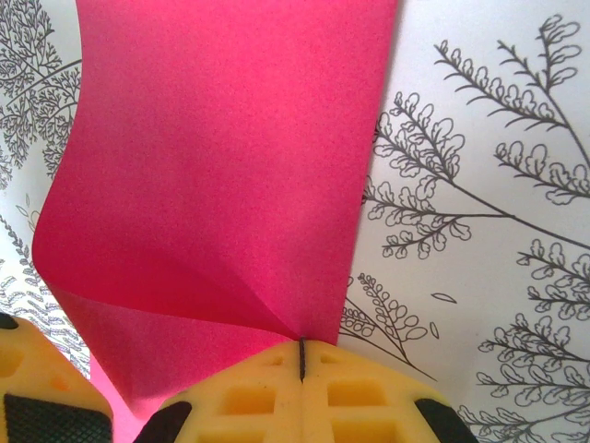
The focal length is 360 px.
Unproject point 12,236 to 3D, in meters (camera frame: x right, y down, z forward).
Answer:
(-0.118, 0.006, 0.148)

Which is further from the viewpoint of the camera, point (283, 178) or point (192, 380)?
point (192, 380)

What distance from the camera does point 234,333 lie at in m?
0.099

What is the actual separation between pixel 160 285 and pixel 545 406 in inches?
3.88

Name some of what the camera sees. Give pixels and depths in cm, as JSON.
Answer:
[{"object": "paper", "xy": [230, 166], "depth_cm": 8.9}]

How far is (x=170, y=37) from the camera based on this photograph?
0.290ft

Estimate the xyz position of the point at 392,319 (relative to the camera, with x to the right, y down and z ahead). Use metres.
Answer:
(0.022, 0.023, 0.082)

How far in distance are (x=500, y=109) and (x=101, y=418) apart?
10.6 centimetres

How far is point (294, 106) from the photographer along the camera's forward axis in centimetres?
7.9

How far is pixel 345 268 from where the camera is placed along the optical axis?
85 millimetres

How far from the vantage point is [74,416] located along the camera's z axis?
0.260 ft

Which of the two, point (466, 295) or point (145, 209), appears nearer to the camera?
point (466, 295)

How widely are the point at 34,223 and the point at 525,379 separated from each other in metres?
0.166

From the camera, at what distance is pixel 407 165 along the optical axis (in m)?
0.074

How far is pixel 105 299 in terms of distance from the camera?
0.113 m

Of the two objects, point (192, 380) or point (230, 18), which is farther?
point (192, 380)

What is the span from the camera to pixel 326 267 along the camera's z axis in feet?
0.281
